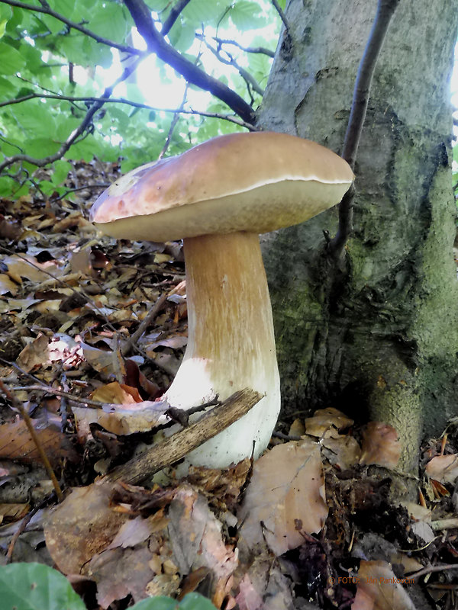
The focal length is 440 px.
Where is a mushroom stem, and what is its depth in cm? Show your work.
Pixel: (228, 341)
Opposite edges: (226, 234), (233, 460)
Size in the image = √((233 − 226)² + (460 − 234)²) = 226 px
True size ≈ 14.6 cm
Distance = focal length × true size / size in the image = 440 × 14.6 / 226 = 28.4 cm
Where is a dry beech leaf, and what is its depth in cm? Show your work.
Pixel: (285, 496)
Opposite edges: (268, 544), (306, 438)
Size in the image = √((306 − 268)² + (544 − 438)²) = 113 px
True size ≈ 6.4 cm
Distance = focal length × true size / size in the image = 440 × 6.4 / 113 = 24.9 cm
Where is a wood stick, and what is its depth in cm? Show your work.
Pixel: (185, 438)
Opposite edges: (100, 483), (260, 394)
Size in the image = √((260 − 100)² + (483 − 394)²) = 183 px
True size ≈ 10.3 cm
Distance = focal length × true size / size in the image = 440 × 10.3 / 183 = 24.8 cm
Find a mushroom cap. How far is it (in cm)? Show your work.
Pixel: (224, 188)
Opposite edges: (91, 211), (349, 168)
Size in the image = √((349 − 91)² + (211 − 168)²) = 262 px
True size ≈ 13.3 cm
Distance = focal length × true size / size in the image = 440 × 13.3 / 262 = 22.3 cm
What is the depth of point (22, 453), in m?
0.268
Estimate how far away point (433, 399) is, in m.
0.344
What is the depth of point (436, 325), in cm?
34.2
